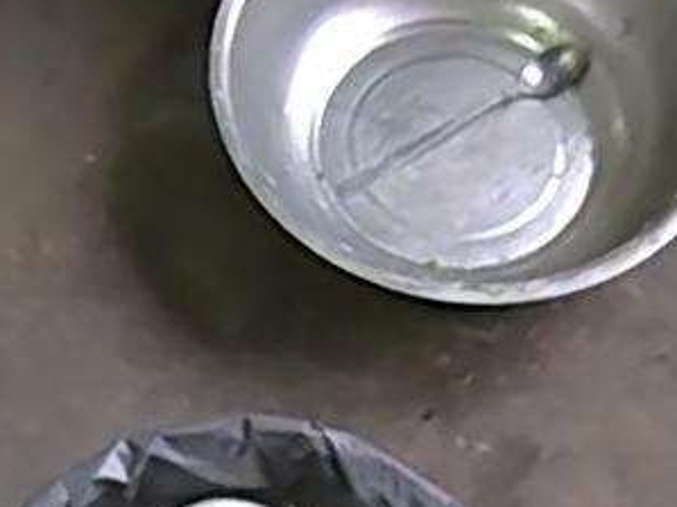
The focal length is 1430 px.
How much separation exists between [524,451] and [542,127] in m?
0.207

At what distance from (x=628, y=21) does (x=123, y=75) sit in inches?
11.82

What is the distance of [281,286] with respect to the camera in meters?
0.811

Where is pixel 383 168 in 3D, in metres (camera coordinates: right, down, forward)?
(0.026, -0.049, 0.850)

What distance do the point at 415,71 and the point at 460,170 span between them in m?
0.069

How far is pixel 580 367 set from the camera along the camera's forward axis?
31.50 inches

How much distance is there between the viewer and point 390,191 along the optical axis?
843 mm

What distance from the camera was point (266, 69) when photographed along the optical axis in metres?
0.828

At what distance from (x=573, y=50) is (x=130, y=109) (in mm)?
269

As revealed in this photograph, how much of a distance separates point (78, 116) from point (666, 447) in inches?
15.38

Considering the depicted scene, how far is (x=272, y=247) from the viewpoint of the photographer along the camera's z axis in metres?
0.822

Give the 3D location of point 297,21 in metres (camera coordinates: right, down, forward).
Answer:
(-0.024, -0.133, 0.840)

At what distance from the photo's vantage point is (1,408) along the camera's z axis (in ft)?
2.562

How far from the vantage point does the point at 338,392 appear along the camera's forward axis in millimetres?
785

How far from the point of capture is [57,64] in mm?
869

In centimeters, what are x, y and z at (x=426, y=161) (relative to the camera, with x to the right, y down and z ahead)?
(5.2, -5.3, 85.4)

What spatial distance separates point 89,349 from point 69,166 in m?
0.115

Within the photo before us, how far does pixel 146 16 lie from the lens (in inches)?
35.02
